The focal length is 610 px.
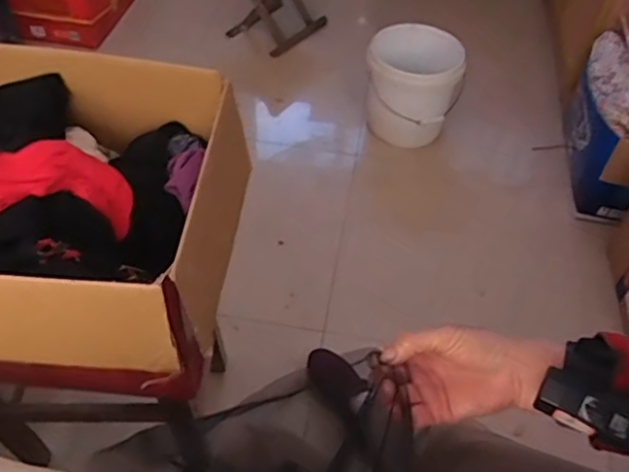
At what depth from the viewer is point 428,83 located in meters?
1.45

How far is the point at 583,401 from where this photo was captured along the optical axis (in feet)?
1.33

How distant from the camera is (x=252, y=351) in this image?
1.28 meters

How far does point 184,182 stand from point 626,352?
1.580ft

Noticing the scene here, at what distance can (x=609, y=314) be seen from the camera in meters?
1.69

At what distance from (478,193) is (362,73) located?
0.51 meters

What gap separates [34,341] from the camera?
23.82 inches

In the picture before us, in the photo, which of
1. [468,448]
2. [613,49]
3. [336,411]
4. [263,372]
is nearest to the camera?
[468,448]

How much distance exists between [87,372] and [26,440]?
44.9 cm

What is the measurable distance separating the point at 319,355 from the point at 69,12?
4.201 ft

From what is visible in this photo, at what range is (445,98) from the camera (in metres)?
1.50

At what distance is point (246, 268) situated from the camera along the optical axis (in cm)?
131.1

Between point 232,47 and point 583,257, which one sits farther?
point 232,47

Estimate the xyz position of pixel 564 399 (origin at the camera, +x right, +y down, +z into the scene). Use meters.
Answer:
(0.170, 0.111, 0.409)

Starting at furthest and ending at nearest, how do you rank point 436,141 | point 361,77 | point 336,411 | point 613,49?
point 361,77, point 436,141, point 613,49, point 336,411

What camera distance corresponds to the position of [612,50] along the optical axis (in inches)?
56.91

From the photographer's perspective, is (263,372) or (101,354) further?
(263,372)

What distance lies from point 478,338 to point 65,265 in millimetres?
394

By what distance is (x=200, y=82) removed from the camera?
733 millimetres

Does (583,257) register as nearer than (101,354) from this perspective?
No

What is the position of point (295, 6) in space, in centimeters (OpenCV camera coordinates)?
(-6.0, -73.5, 192.6)

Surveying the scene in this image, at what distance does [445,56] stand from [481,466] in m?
1.18

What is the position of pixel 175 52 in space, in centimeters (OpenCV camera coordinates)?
(-47.3, -62.3, 206.2)
